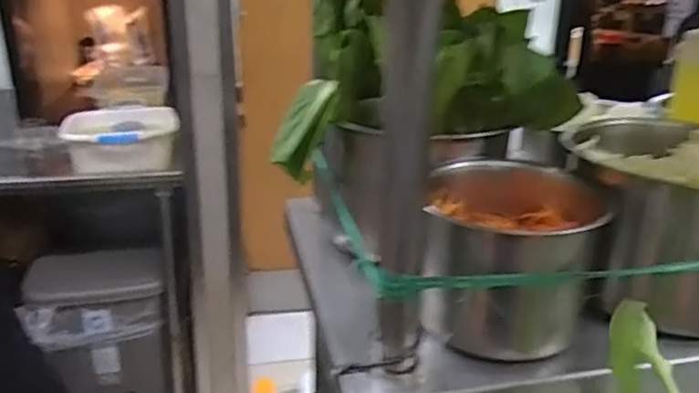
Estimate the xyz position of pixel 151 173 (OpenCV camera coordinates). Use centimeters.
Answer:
(-59.5, -7.0, 188.1)

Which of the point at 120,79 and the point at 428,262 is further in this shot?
the point at 120,79

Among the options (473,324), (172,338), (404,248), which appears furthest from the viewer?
(172,338)

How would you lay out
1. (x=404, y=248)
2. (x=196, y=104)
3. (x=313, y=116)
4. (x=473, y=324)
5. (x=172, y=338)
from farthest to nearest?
(x=172, y=338)
(x=196, y=104)
(x=313, y=116)
(x=473, y=324)
(x=404, y=248)

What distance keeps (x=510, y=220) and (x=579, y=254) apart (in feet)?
0.244

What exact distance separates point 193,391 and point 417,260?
5.846 feet

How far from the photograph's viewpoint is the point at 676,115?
515mm

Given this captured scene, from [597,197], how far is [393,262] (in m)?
0.143

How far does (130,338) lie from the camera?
190.7 centimetres

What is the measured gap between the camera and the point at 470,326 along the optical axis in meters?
0.380

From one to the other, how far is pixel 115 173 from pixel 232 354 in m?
0.663

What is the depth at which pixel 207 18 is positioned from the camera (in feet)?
5.277

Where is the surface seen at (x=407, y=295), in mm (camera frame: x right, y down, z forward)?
(32, 55, 348)

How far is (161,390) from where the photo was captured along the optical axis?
6.531 ft

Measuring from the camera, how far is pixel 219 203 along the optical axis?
1754mm

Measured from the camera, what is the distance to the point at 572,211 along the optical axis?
397 millimetres

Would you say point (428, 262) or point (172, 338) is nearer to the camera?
point (428, 262)

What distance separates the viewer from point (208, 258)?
177.6cm

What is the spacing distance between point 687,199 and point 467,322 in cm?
15.7

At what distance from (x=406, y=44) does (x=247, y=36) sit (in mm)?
1804

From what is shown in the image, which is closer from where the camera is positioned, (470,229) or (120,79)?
(470,229)

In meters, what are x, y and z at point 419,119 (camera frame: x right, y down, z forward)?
(0.035, -0.039, 0.317)

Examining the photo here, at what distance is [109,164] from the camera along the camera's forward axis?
1.829 metres
